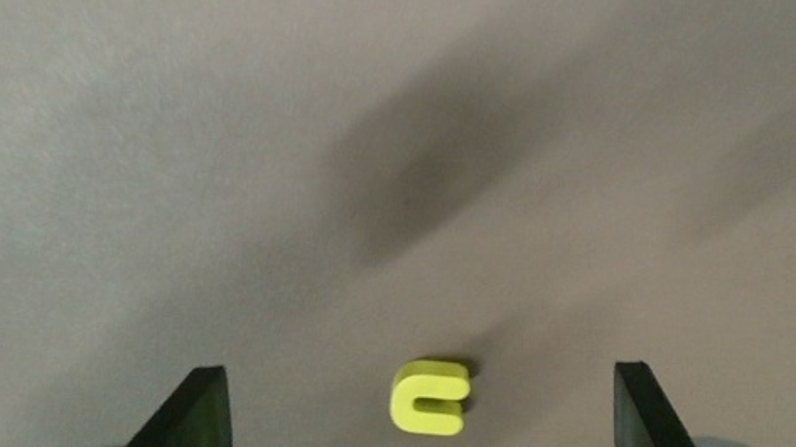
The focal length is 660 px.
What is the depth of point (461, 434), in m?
0.222
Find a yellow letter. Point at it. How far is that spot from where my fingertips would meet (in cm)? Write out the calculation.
Where the fingertips would meet: at (422, 373), depth ~ 16.4 cm
Yellow letter: at (427, 398), depth ~ 21.5 cm
Forward = object depth - fingertip depth = 21.5 - 16.4 = 5.1 cm
Right of the fingertips ~ -0.2 cm
Down from the fingertips ~ 2.7 cm
Total distance = sqrt(forward**2 + right**2 + down**2) = sqrt(5.1**2 + (-0.2)**2 + 2.7**2) = 5.8 cm
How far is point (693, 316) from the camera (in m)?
0.214
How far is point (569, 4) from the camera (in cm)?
18.1
